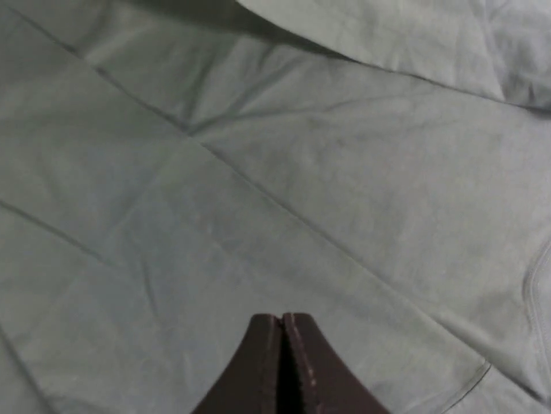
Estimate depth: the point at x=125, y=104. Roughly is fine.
About 356 mm.

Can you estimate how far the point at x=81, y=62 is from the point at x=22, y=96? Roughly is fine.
About 46 mm.

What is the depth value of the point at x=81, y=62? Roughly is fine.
About 360 mm.

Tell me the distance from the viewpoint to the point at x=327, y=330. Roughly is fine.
About 339 mm.

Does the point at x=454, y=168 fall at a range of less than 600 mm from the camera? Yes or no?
Yes.

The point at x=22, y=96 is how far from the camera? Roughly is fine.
About 355 mm.

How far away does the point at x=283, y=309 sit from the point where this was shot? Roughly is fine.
About 340 mm.

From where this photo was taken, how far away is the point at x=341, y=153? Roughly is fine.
About 364 mm.

